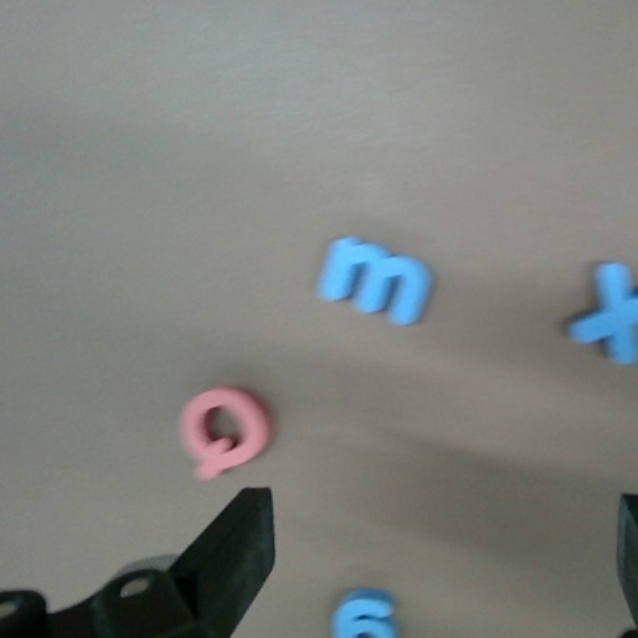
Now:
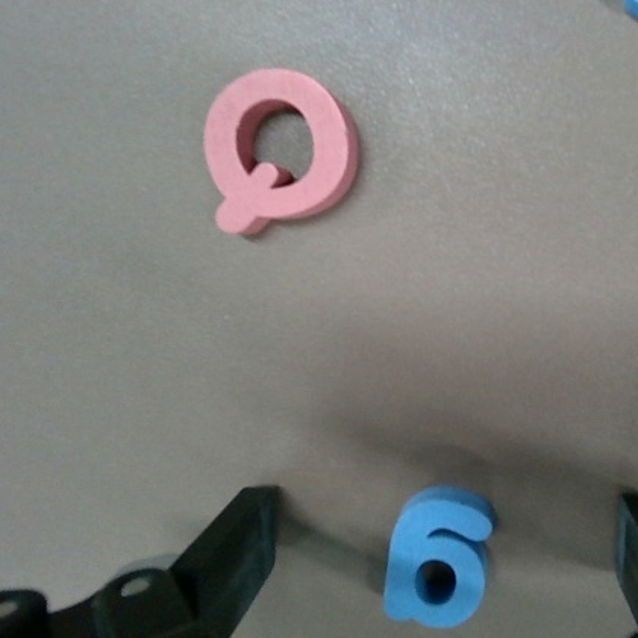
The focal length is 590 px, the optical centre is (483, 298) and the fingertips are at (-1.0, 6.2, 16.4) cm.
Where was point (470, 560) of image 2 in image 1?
[384, 630]
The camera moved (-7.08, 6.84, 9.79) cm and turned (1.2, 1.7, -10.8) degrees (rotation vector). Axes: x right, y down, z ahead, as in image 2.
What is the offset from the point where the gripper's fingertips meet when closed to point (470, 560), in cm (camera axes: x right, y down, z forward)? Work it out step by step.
In image 1: (384, 630)
Lens distortion: small
With the camera's turn undone = (384, 630) rotated by (-1.2, -1.7, 10.8) degrees = (302, 622)
Parallax in x = 302 - 470 = -168 px
Pixels from centre = 302 - 483 = -181 px
Depth = (focal length * move right - pixels from centre * move ahead) / parallax = (590 * (-7.08) - (-181) * 9.79) / (-168) = (-4177.2 - (-1771.99)) / (-168) = -2405.21 / (-168) = 14.3 cm
Right of the camera = (x - centre x) * depth / focal length = (470 - 483) * 14.3 / 590 = -0.3 cm
Down from the camera = (y - centre y) * depth / focal length = (560 - 298) * 14.3 / 590 = 6.4 cm
Offset = (right, down, depth) - fingertips = (-0.3, 6.4, 14.3) - (-1.0, 6.2, 16.4) = (0.7, 0.2, -2.1) cm
Between the fingers? yes
